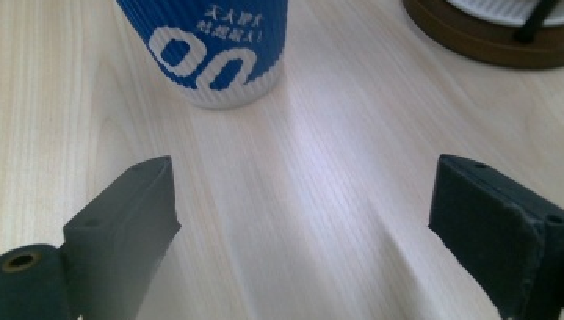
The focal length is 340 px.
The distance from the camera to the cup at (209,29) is 12 cm.
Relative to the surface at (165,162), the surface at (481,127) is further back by 6 cm.
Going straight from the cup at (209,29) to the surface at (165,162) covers 5 cm.
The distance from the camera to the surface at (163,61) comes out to 14 cm.
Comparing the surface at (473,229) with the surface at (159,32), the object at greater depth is the surface at (159,32).
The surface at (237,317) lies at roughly 12 cm from the camera.
